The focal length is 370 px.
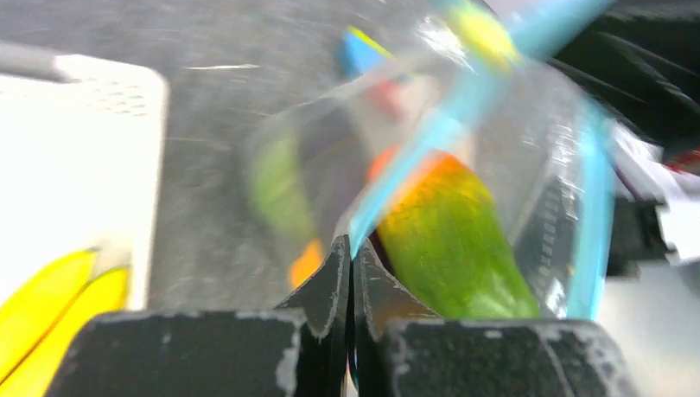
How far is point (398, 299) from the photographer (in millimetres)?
84

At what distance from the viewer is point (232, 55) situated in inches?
15.78

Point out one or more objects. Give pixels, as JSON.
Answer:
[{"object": "light-blue zipper", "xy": [418, 154]}]

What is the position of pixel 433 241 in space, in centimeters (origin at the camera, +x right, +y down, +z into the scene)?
(4.1, 2.1, 18.2)

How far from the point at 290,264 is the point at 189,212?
10.8cm

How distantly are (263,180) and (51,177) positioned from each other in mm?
177

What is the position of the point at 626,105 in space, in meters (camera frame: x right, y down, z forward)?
(0.123, -0.041, 0.161)

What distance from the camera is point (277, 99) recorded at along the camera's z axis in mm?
409

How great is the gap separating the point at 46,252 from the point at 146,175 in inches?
4.76

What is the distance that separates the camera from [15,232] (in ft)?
0.996

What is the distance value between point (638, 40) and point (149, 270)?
14.48 inches

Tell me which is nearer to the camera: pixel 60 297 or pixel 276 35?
pixel 60 297

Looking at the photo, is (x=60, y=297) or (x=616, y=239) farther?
(x=616, y=239)

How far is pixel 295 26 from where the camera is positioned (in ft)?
1.428

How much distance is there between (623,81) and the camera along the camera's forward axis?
0.154m

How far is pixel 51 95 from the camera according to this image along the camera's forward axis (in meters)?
0.295

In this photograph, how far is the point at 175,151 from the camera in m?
0.361

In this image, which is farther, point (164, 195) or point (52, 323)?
point (164, 195)
